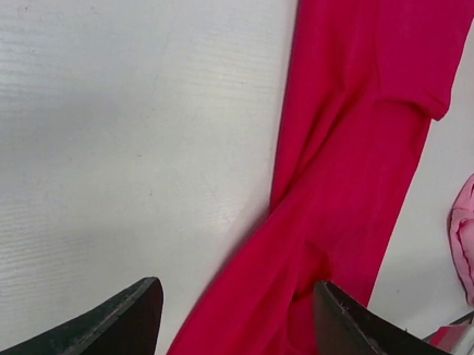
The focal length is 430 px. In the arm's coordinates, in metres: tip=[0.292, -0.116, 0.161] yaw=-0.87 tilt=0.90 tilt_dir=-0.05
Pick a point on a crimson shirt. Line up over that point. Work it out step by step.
Crimson shirt: at (344, 188)
Going straight down, the gripper lands at: (87, 217)
Offset right in the picture ≈ 0.232 m
Offset up in the picture ≈ -0.004 m
Picture right, in the arm's axes = (cos(yaw), sin(yaw)) = (cos(-0.87), sin(-0.87)) = (0.645, -0.764)
Picture up, in the arm's axes = (-sin(yaw), cos(yaw)) = (0.764, 0.645)
Move = offset right × picture right + offset up × picture up = 0.232 × (0.645, -0.764) + (-0.004) × (0.764, 0.645) = (0.147, -0.180) m
New position = tip + move = (0.292, -0.116) + (0.147, -0.180) = (0.439, -0.296) m
Length of the move = √(0.147² + (-0.180)²) = 0.232 m
Lined up to begin with (within 0.02 m)? 0.232 ≥ 0.02, so no
